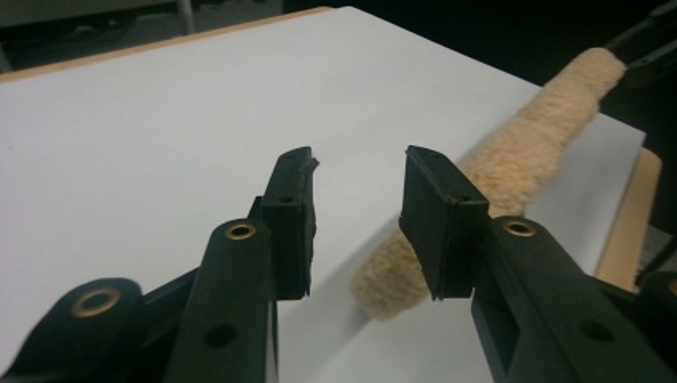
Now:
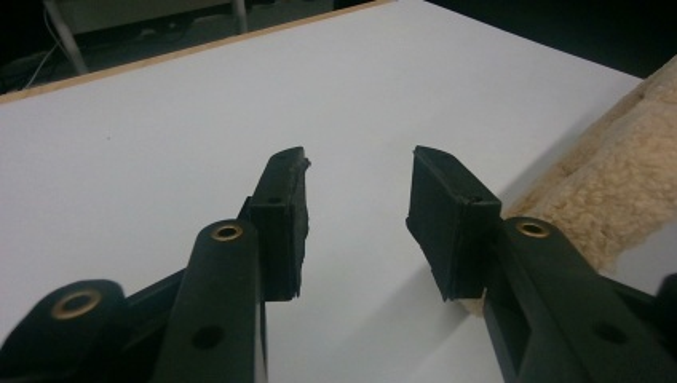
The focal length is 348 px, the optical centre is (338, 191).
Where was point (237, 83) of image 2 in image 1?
[162, 90]
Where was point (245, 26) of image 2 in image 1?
[191, 26]
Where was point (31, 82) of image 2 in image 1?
out of view
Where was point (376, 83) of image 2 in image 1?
[305, 91]
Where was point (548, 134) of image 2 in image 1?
[462, 140]
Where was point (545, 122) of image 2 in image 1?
[460, 128]
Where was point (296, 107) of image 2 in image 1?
[222, 115]
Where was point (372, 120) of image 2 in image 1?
[298, 127]
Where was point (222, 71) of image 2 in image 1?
[148, 76]
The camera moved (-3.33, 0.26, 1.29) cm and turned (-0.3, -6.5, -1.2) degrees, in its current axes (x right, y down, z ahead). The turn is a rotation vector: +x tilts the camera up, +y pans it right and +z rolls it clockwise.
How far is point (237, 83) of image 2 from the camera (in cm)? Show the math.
Match in image 1: (162, 90)
Lens distortion: small
Without the rotation = (162, 90) rotated by (0.3, 6.5, 1.2) degrees = (211, 90)
Disparity in x = 211 - 237 = -26 px
Pixels from centre = 211 - 338 = -127 px
Depth = (focal length · move right - pixels from centre · move ahead) / disparity = (348 · (-3.33) - (-127) · 1.29) / (-26) = (-1158.84 - (-163.83)) / (-26) = -995.01 / (-26) = 38.3 cm
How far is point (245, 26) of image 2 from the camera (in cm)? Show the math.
Match in image 1: (191, 26)
Lens distortion: small
Without the rotation = (191, 26) rotated by (0.3, 6.5, 1.2) degrees = (239, 28)
Disparity in x = 239 - 245 = -6 px, too small to triangulate
Depth by eye ≈ 177.0 cm
